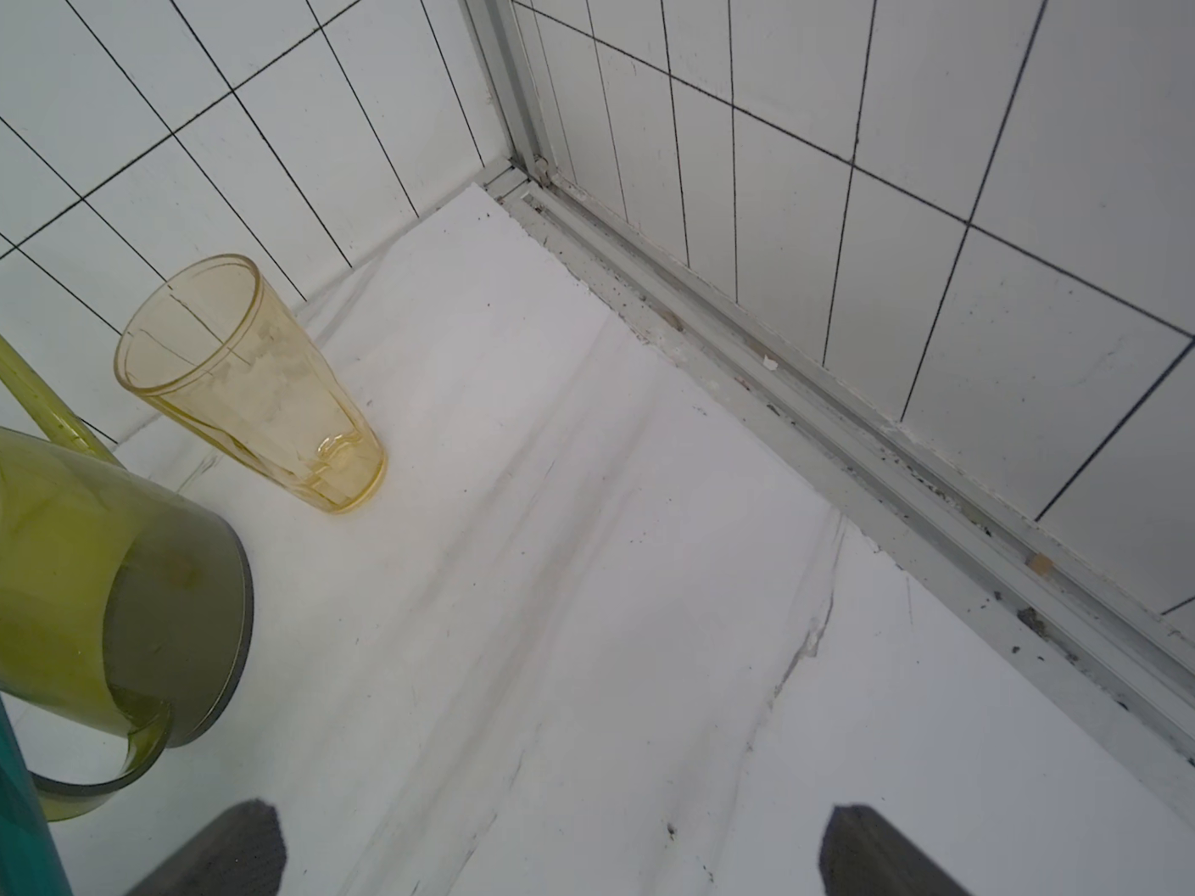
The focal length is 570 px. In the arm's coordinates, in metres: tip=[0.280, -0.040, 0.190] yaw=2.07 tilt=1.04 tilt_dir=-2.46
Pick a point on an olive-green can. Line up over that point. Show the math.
Olive-green can: at (50, 566)
Going straight down, the gripper lands at: (682, 865)
Error right in the image: about -0.269 m
Error up in the image: about 0.109 m
Image right, in the arm's axes = (cos(yaw), sin(yaw)) = (cos(2.07), sin(2.07)) = (-0.479, 0.878)
Image up, in the arm's axes = (-sin(yaw), cos(yaw)) = (-0.878, -0.479)
Move = error right * image right + error up * image up = -0.269 * (-0.479, 0.878) + 0.109 * (-0.878, -0.479) = (0.033, -0.288) m
Goal = tip + move = (0.280, -0.040) + (0.033, -0.288) = (0.313, -0.328) m
Length of the move = sqrt(0.033^2 + (-0.288)^2) = 0.290 m
Lined up before moving (within 0.02 m)? 0.290 >= 0.02, so no
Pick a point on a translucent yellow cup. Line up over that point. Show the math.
Translucent yellow cup: at (254, 388)
Going straight down, the gripper lands at: (682, 865)
Error right in the image: about -0.174 m
Error up in the image: about 0.185 m
Image right, in the arm's axes = (cos(yaw), sin(yaw)) = (cos(2.07), sin(2.07)) = (-0.479, 0.878)
Image up, in the arm's axes = (-sin(yaw), cos(yaw)) = (-0.878, -0.479)
Move = error right * image right + error up * image up = -0.174 * (-0.479, 0.878) + 0.185 * (-0.878, -0.479) = (-0.079, -0.241) m
Goal = tip + move = (0.280, -0.040) + (-0.079, -0.241) = (0.201, -0.281) m
Length of the move = sqrt((-0.079)^2 + (-0.241)^2) = 0.254 m
Lined up before moving (within 0.02 m)? 0.254 >= 0.02, so no
